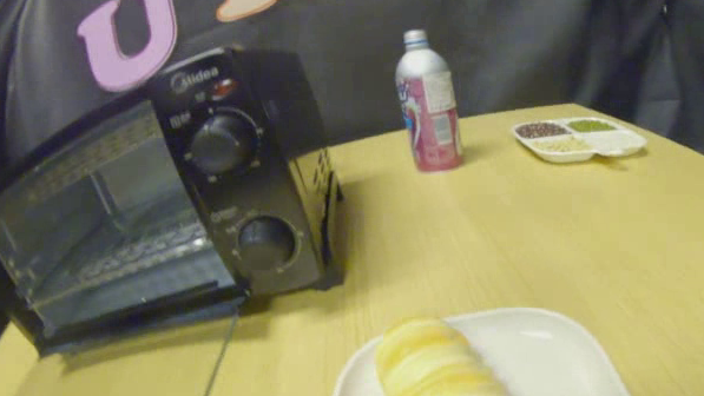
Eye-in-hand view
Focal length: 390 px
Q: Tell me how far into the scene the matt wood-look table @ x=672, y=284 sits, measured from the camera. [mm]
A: Approximately 181 mm.
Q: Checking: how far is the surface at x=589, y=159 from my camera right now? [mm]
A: 399 mm, roughly.
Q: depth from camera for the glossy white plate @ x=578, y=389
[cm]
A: Around 13.4 cm.
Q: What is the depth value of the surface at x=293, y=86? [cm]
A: Looks like 31.7 cm.
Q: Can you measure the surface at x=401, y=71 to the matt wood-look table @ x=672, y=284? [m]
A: That's roughly 0.376 m.
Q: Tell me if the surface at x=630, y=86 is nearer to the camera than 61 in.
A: yes
